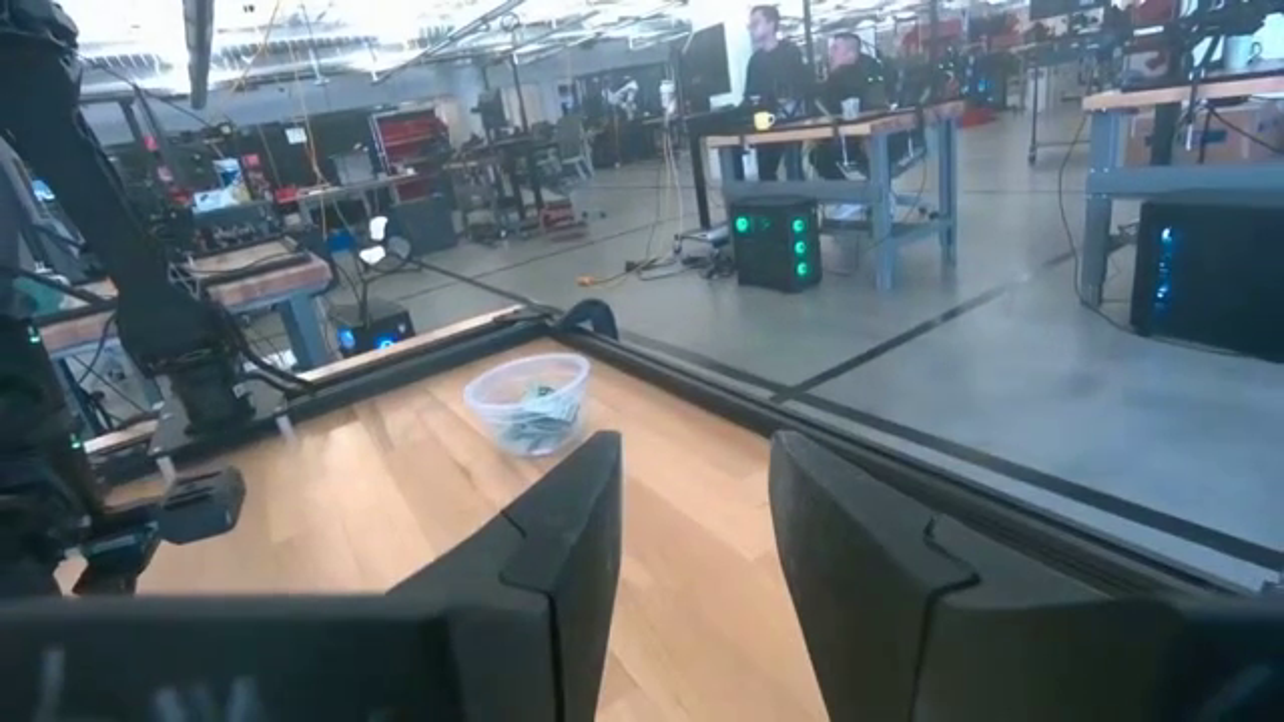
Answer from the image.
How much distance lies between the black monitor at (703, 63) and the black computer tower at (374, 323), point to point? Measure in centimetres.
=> 218.8
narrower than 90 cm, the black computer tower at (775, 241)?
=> Yes.
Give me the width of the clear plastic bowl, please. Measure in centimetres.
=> 8.4
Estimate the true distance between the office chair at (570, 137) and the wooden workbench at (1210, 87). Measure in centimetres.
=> 363.5
